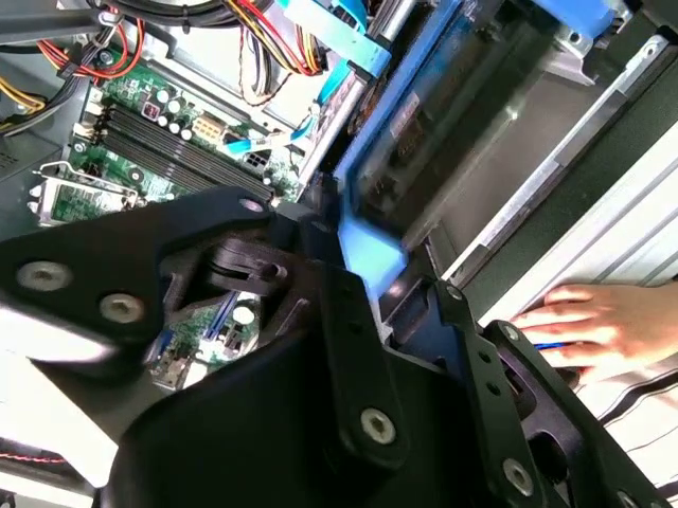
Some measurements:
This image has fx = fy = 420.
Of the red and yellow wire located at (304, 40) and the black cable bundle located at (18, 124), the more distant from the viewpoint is the black cable bundle.
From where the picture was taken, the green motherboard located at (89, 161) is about 0.32 m away.
